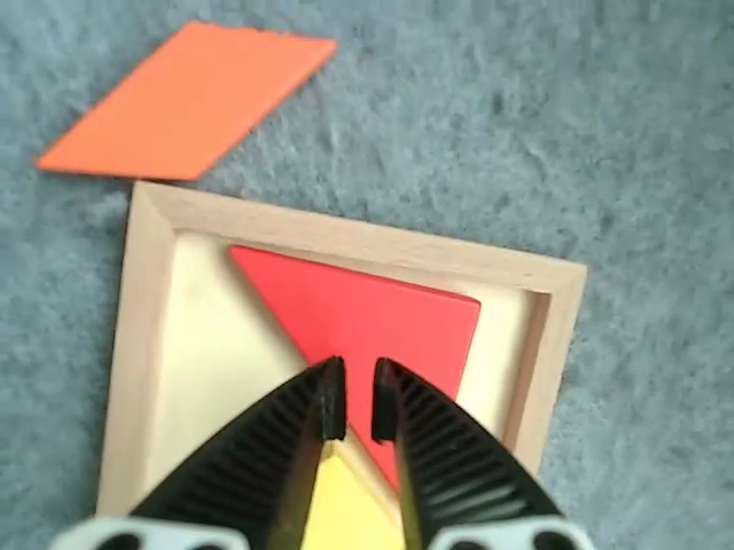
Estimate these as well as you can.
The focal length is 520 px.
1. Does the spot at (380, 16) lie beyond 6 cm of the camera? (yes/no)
Yes.
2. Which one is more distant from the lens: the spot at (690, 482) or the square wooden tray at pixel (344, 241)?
The spot at (690, 482).
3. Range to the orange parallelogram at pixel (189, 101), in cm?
12 cm.
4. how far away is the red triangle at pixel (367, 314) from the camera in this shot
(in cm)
14 cm.
